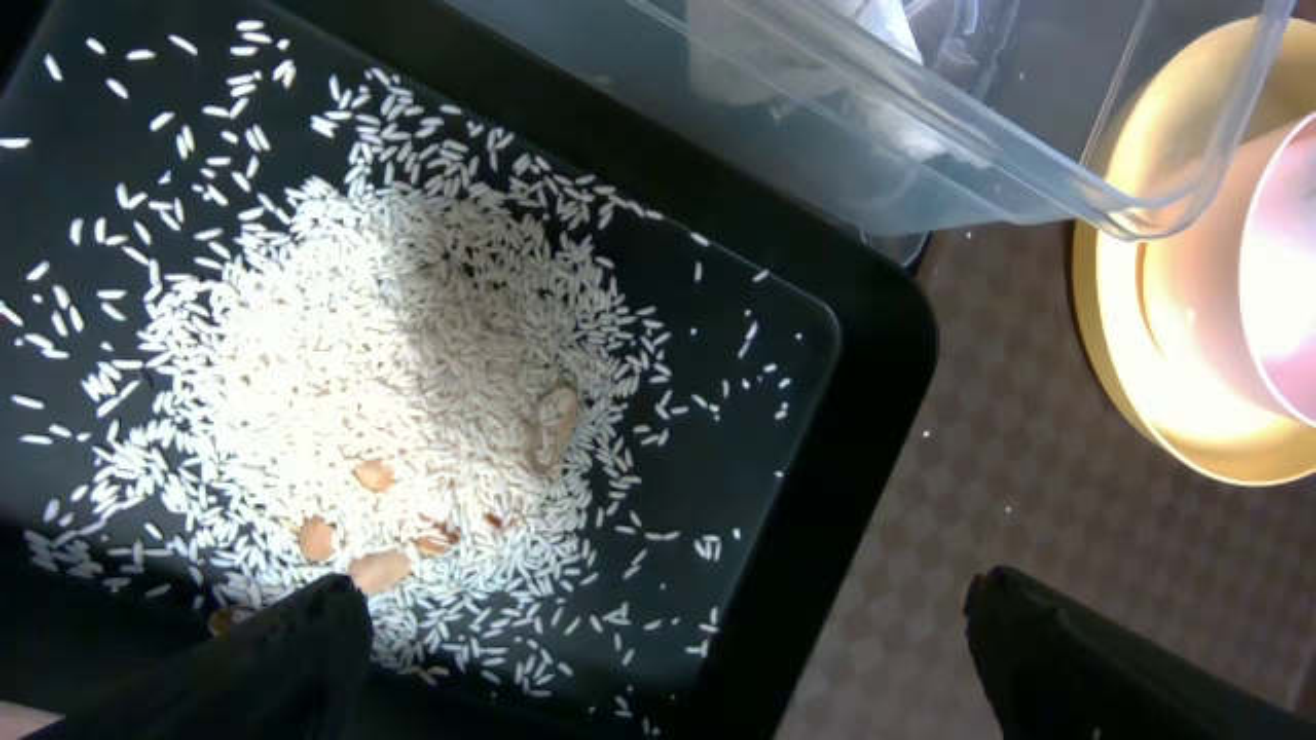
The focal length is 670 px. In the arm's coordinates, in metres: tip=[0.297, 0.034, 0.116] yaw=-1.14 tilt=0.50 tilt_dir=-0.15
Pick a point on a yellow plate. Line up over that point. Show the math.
Yellow plate: pixel (1245, 445)
Spot straight below the gripper: (550, 462)
Gap right in the image ≈ 0.295 m
Gap up in the image ≈ -0.004 m
Image right, in the arm's axes = (cos(yaw), sin(yaw)) = (cos(-1.14), sin(-1.14)) = (0.418, -0.909)
Image up, in the arm's axes = (-sin(yaw), cos(yaw)) = (0.909, 0.418)
Move = gap right × image right + gap up × image up = 0.295 × (0.418, -0.909) + (-0.004) × (0.909, 0.418) = (0.120, -0.270) m
New position = tip + move = (0.297, 0.034) + (0.120, -0.270) = (0.417, -0.236) m
Distance to move = √(0.120² + (-0.270)²) = 0.295 m
Already lined up (within 0.02 m)? 0.295 ≥ 0.02, so no
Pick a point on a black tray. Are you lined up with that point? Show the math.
Black tray: pixel (519, 93)
Spot straight below the gripper: (550, 462)
Gap right in the image ≈ -0.012 m
Gap up in the image ≈ 0.108 m
Image right, in the arm's axes = (cos(yaw), sin(yaw)) = (cos(-1.14), sin(-1.14)) = (0.418, -0.909)
Image up, in the arm's axes = (-sin(yaw), cos(yaw)) = (0.909, 0.418)
Move = gap right × image right + gap up × image up = -0.012 × (0.418, -0.909) + 0.108 × (0.909, 0.418) = (0.093, 0.056) m
New position = tip + move = (0.297, 0.034) + (0.093, 0.056) = (0.390, 0.090) m
Distance to move = √(0.093² + 0.056²) = 0.109 m
Lined up (within 0.02 m)? 0.109 ≥ 0.02, so no
